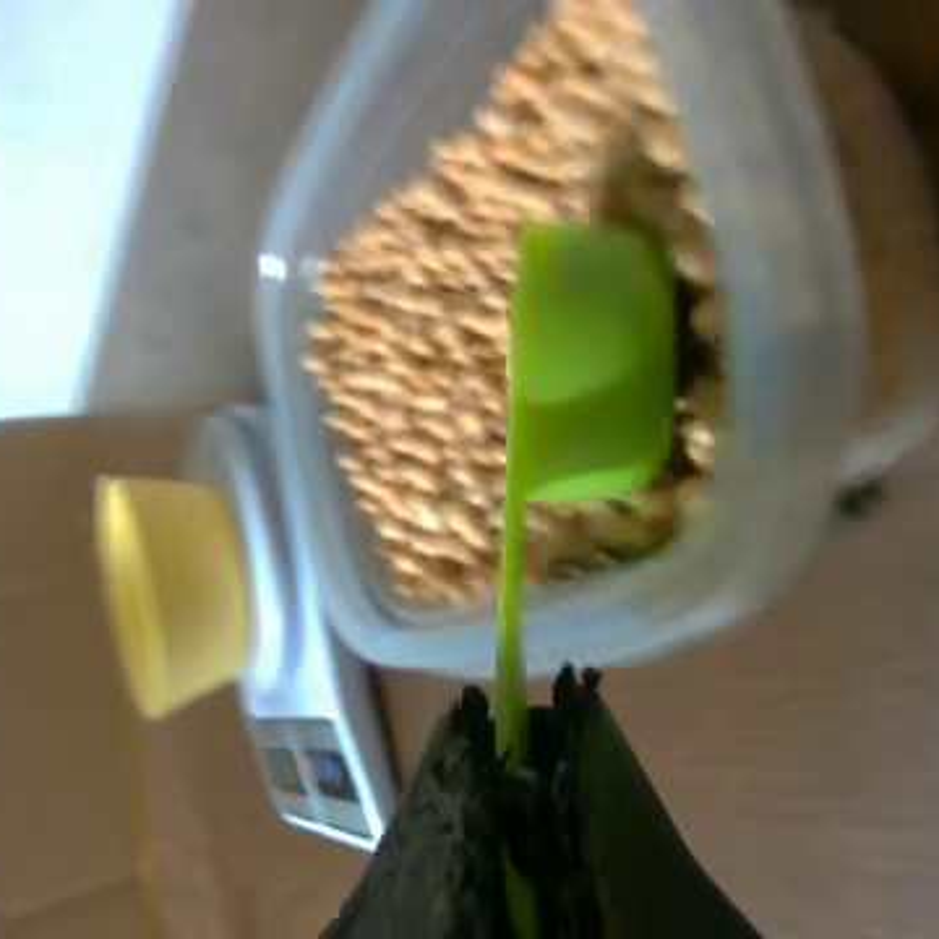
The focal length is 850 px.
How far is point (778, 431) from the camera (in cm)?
9.2
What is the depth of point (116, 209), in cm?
70.0
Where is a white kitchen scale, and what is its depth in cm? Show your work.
Location: (306, 689)
Edges: (232, 412), (345, 841)
Apparent span = √((345 - 232)² + (841 - 412)²) = 444 px
Actual span ≈ 21.0 cm
Depth = focal length · actual span / apparent span = 850 · 21.0 / 444 = 40.2 cm
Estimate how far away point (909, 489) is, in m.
0.157
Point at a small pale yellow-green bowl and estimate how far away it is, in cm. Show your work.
Location: (168, 525)
Edges: (160, 482), (196, 698)
Apparent span = √((196 - 160)² + (698 - 482)²) = 219 px
Actual span ≈ 10.1 cm
Depth = focal length · actual span / apparent span = 850 · 10.1 / 219 = 39.2 cm
